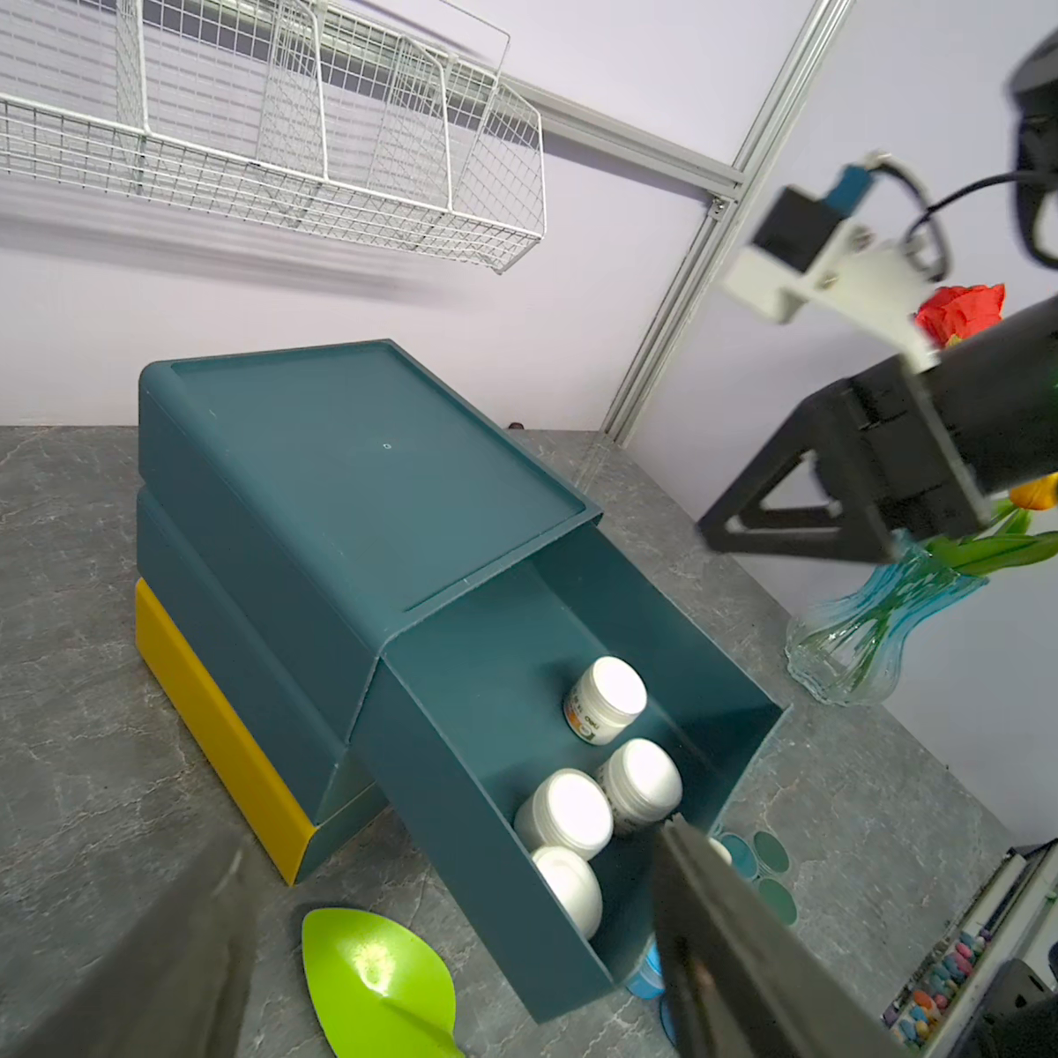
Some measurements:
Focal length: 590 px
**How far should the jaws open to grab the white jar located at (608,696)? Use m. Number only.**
0.043

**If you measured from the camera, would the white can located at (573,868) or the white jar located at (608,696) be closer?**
white can

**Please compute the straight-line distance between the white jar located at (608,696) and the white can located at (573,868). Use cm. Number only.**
8.5

